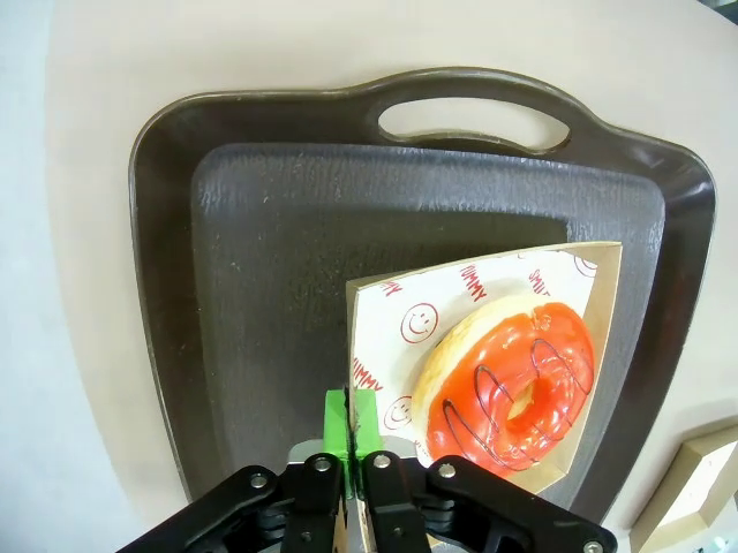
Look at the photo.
Prompt: I'd like the distance from the camera to the spot at [610, 441]. (Unit: mm) Roughly is fine.
Response: 239

Prompt: What's the range from the camera to the spot at [709, 451] in mm? Roughly is fine.
Response: 242

Prompt: Depth ordering question: the spot at [247, 159] in front of the spot at [567, 484] relative to the camera?
Response: Yes

Prompt: In this picture, how far from the camera is the spot at [314, 301] in mm? Roughly is fine.
Response: 197

Prompt: Of the two, the spot at [616, 487] and the spot at [450, 364], which is closest to the camera?
Response: spot at [450, 364]

Prompt: Estimate, in the real 3D scene, the distance from the spot at [616, 487] to the spot at [567, 484]. (Unit: mm) Roughly is fine.
Response: 37

